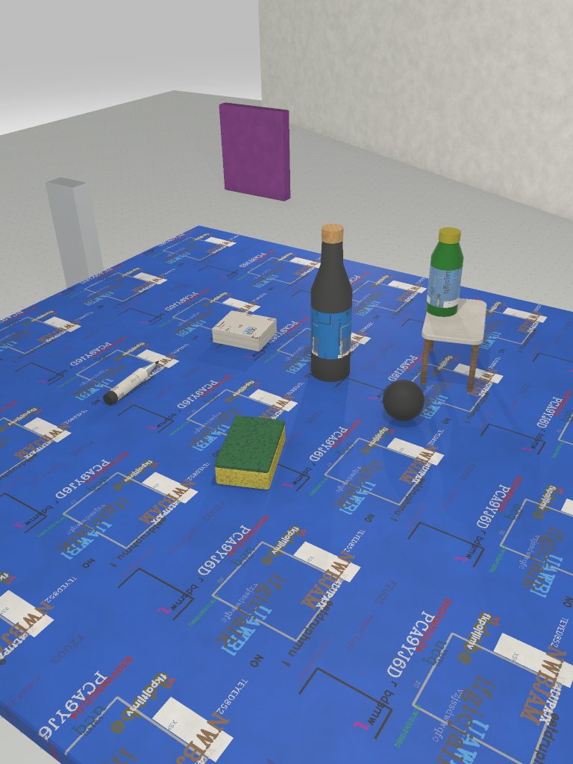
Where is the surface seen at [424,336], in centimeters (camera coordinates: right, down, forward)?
(19.5, -6.5, 99.4)

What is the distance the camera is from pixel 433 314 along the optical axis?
1039mm

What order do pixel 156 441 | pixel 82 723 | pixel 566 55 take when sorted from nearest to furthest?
1. pixel 82 723
2. pixel 156 441
3. pixel 566 55

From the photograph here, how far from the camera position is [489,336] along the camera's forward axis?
3.828ft

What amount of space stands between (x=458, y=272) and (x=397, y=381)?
0.613 feet

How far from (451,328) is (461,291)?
33.4 centimetres

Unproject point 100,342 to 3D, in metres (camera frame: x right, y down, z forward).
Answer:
(-0.311, -0.065, 1.176)

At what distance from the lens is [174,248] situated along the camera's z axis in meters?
1.52

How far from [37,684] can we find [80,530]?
0.20m

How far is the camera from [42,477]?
2.906 feet

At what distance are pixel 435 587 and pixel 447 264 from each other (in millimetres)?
466

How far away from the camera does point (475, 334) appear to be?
0.99 metres

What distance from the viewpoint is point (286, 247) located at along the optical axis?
1.51 m

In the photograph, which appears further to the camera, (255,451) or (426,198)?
(426,198)

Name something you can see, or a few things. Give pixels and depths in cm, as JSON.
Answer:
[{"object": "ball", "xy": [403, 400], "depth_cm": 93.6}]

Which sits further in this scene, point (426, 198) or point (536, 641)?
point (426, 198)

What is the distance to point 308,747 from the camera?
0.59 meters

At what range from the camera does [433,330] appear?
1001mm
